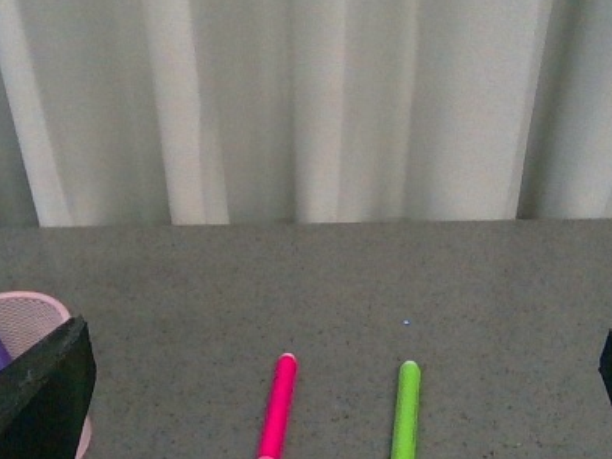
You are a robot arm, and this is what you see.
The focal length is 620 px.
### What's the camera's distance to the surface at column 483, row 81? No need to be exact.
603 mm.

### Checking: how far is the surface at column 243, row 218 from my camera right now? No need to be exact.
709 mm.

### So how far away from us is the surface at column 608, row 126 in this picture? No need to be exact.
627 mm.

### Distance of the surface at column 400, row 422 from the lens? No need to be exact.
436 mm.

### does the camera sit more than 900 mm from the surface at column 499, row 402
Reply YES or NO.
NO.

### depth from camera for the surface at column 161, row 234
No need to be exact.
659 mm.

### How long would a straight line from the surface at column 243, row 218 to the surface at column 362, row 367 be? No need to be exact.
272 mm.

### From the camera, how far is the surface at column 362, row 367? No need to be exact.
494 mm.

